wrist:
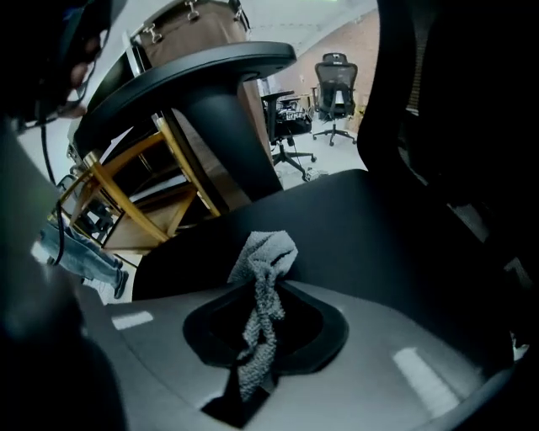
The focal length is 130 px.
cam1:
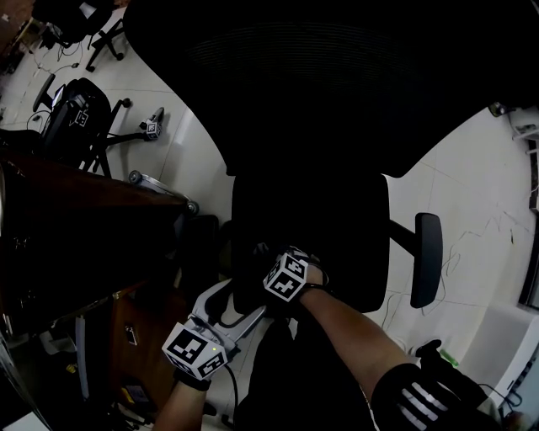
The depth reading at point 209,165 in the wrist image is 45 cm.
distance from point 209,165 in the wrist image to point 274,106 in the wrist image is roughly 62 cm
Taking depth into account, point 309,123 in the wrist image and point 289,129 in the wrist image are 18 cm apart.
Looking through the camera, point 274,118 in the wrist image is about 74 cm away.
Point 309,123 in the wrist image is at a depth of 88 cm.
